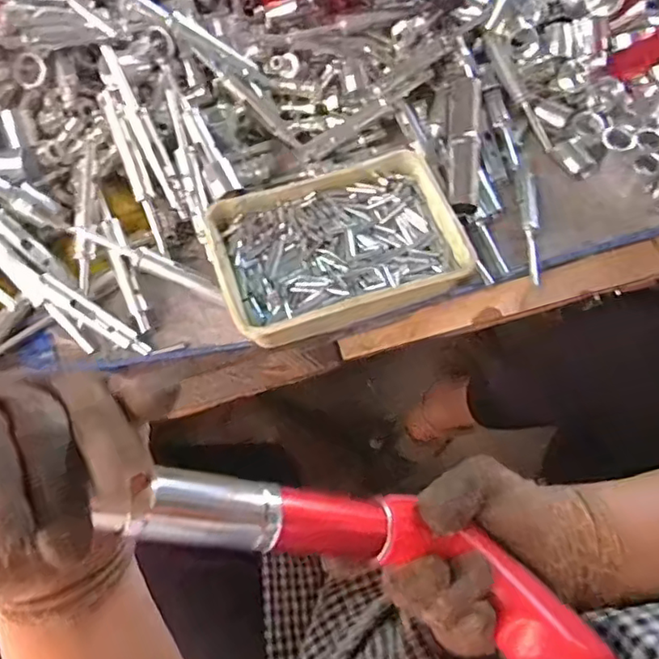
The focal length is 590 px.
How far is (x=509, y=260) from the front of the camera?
509 millimetres

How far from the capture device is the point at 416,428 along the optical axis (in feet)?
3.135

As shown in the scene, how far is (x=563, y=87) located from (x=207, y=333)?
417 millimetres

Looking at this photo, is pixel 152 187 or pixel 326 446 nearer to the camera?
pixel 152 187

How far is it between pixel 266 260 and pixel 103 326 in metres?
0.142

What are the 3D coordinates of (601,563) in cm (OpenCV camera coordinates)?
(14.9, 12.8, 33.0)

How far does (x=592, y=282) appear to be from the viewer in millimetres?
516

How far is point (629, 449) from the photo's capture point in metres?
0.759

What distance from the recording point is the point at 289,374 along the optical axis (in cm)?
47.8

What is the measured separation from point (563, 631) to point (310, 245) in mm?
337

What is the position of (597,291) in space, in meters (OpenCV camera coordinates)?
(0.235, -0.034, 0.517)

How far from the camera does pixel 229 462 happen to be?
0.702m

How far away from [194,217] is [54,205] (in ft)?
0.393

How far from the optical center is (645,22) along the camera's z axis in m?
0.559

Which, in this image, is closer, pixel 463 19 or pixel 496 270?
pixel 496 270

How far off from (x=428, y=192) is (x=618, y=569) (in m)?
0.319

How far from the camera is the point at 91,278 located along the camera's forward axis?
0.507 metres

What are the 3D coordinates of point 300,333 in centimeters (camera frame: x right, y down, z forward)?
(-2.3, 0.3, 46.6)

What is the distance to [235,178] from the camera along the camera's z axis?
518 millimetres

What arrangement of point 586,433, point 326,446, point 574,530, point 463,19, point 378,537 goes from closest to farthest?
point 378,537
point 574,530
point 463,19
point 586,433
point 326,446

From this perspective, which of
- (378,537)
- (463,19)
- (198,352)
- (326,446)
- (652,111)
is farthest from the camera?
(326,446)

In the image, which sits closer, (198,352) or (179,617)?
(198,352)

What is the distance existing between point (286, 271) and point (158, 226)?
4.88 inches
